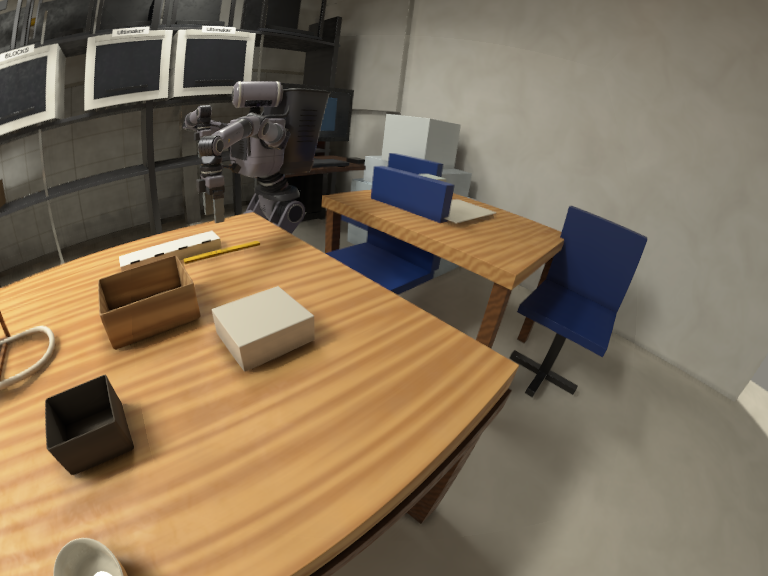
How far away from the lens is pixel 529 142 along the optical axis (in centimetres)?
224.4

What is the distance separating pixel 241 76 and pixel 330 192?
1576 millimetres

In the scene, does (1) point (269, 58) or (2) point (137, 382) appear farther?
(1) point (269, 58)

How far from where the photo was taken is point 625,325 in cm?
208.5

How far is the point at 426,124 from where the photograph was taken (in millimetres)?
2176

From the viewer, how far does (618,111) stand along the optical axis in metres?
1.652

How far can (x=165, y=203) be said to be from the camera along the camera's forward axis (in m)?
3.114

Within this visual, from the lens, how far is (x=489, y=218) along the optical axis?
164.4cm

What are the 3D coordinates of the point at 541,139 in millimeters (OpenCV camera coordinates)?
(1253, -1181, 2165)

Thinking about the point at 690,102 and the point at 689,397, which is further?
the point at 689,397

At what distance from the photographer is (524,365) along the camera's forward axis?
5.514 ft

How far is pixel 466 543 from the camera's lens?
34.29 inches

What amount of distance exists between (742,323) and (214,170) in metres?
3.252

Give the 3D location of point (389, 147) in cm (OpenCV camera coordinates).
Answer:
(4.5, -115.8, 248.6)

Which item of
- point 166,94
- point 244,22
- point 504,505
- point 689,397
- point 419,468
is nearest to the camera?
point 419,468

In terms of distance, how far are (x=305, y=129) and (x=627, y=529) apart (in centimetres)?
240.4

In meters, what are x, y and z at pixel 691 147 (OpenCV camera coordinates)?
(2.126, -0.971, 1.343)

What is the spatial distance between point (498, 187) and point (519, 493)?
2.333m

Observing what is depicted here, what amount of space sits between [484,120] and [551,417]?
2.357 metres

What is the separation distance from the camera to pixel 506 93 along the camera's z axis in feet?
7.264

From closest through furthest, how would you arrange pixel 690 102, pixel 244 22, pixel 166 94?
pixel 690 102 → pixel 166 94 → pixel 244 22

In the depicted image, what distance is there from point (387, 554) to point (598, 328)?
4.253ft

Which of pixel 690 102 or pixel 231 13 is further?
pixel 231 13
